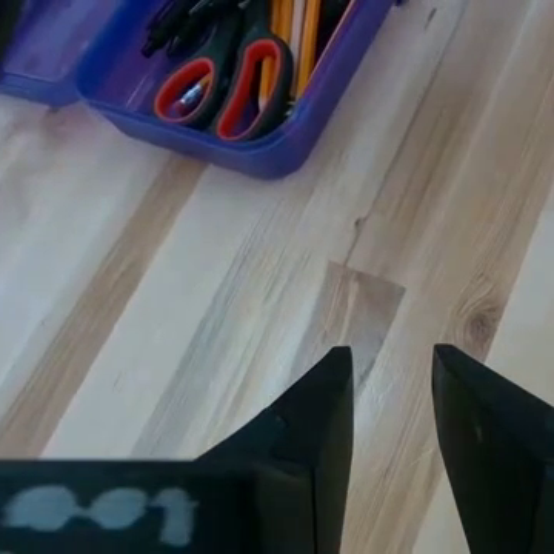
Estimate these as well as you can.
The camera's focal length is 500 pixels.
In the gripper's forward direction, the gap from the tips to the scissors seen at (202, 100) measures 179 millimeters.
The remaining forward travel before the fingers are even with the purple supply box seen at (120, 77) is 219 millimeters.
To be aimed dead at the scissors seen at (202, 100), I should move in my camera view up.
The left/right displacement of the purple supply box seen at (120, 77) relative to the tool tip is 147 millimeters to the left.
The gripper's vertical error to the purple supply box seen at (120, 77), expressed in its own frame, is 69 millimeters up.
